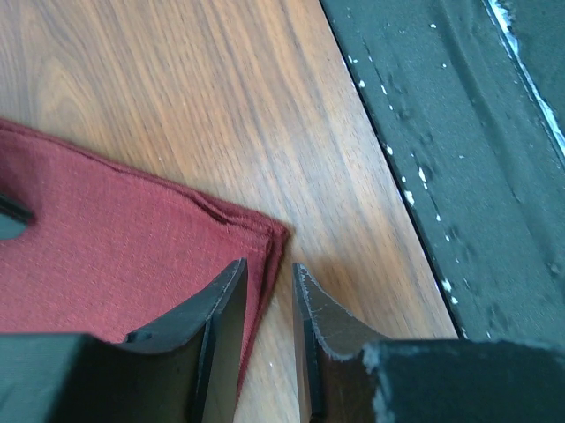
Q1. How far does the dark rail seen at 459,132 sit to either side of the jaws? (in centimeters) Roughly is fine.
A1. Approximately 8 cm to the right.

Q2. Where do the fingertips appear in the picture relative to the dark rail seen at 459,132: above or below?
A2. In the picture, the fingertips are below the dark rail seen at 459,132.

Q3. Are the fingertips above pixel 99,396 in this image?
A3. Yes.

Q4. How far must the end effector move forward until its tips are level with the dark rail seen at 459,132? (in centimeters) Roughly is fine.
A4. About 4 cm.

